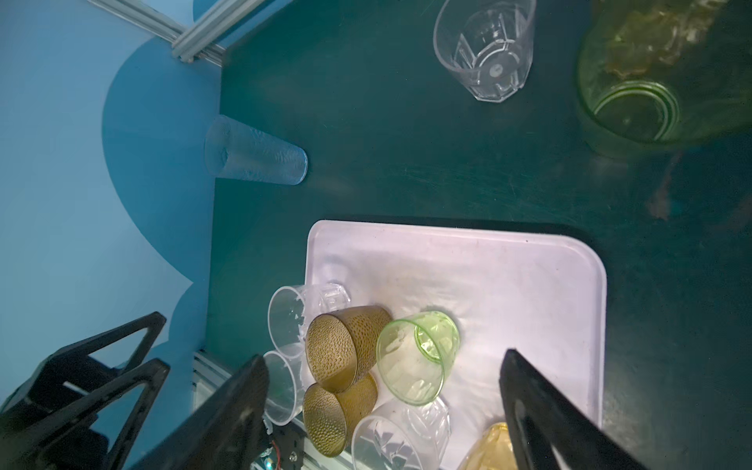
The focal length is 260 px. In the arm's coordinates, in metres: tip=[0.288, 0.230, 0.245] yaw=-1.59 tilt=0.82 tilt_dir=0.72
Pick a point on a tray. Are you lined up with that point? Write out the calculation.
Tray: at (518, 288)
Where the gripper would land if it went straight down: (499, 286)
Gap right in the image ~ 0.018 m
Gap up in the image ~ -0.001 m
Image right, in the arm's axes = (cos(yaw), sin(yaw)) = (cos(-1.59), sin(-1.59)) = (-0.019, -1.000)
Image up, in the arm's axes = (-sin(yaw), cos(yaw)) = (1.000, -0.019)
Move = gap right * image right + gap up * image up = 0.018 * (-0.019, -1.000) + (-0.001) * (1.000, -0.019) = (-0.001, -0.018) m
New position = tip + move = (0.288, 0.230) + (-0.001, -0.018) = (0.287, 0.212) m
Distance to move = sqrt((-0.001)**2 + (-0.018)**2) = 0.018 m
Lined up (within 0.02 m)? 0.018 < 0.02, so yes
